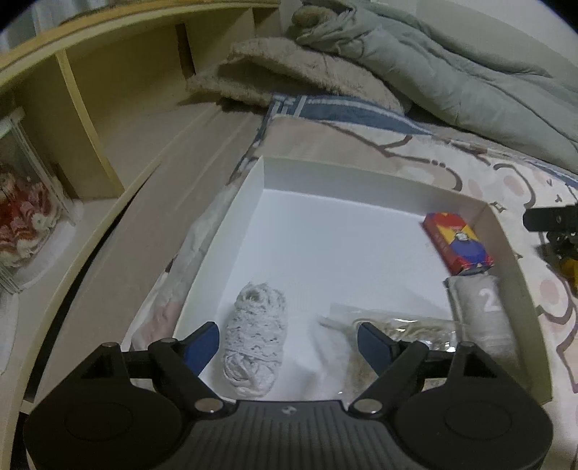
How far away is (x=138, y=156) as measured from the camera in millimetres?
420

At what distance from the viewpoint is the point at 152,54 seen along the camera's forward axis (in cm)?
54.6

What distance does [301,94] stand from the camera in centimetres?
49.9

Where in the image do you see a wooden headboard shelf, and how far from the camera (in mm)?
(94, 108), 435 mm

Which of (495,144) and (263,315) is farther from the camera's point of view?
(495,144)

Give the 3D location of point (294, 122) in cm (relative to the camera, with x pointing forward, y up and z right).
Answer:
(44.8, 26.1, 1.0)

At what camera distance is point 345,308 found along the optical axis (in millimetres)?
244

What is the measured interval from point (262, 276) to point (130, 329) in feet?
0.46

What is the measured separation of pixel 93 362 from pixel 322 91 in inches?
23.34

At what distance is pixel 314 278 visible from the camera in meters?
0.27

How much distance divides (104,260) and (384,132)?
1.705 ft

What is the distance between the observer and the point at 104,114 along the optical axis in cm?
47.5

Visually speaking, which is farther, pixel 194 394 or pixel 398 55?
pixel 398 55

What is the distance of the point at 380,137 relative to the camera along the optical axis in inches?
17.36

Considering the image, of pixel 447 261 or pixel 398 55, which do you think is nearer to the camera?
pixel 447 261

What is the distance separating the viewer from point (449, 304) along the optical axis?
24.5 centimetres

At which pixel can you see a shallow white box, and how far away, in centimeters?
[361,176], 31.6 centimeters

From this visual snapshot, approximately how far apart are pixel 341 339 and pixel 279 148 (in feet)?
0.98

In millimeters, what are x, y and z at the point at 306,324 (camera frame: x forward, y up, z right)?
(235, -53, 16)
